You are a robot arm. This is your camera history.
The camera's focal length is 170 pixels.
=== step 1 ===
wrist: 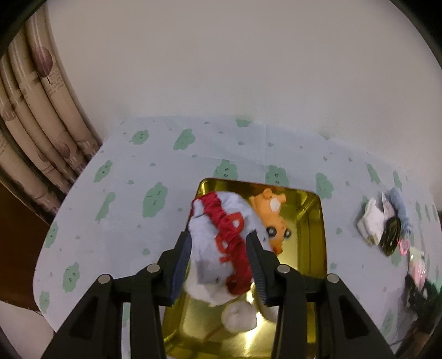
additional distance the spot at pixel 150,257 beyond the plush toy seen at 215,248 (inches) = 2.0
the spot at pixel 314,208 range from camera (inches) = 8.4
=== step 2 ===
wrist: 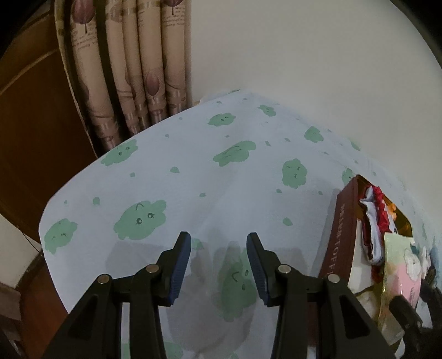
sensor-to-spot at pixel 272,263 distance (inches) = 3.2
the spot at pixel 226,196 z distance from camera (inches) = 7.9
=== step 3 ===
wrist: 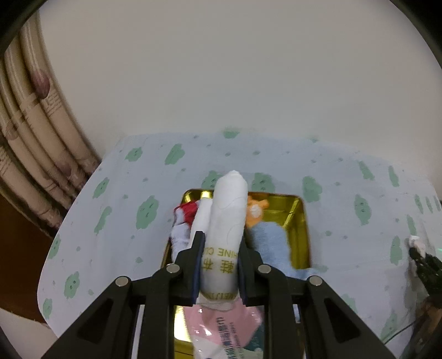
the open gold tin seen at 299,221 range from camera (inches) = 8.4
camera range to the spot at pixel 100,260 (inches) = 8.9
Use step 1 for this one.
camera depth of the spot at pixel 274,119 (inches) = 13.9
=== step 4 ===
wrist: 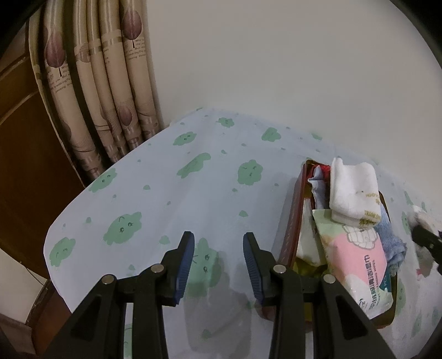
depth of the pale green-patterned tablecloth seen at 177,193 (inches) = 9.9
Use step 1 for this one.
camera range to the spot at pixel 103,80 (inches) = 13.2
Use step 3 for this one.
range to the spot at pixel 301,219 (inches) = 8.3
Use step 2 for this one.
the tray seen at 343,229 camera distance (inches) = 6.1
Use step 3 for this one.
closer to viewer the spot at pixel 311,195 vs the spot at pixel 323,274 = spot at pixel 323,274
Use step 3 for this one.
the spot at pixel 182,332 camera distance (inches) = 6.0
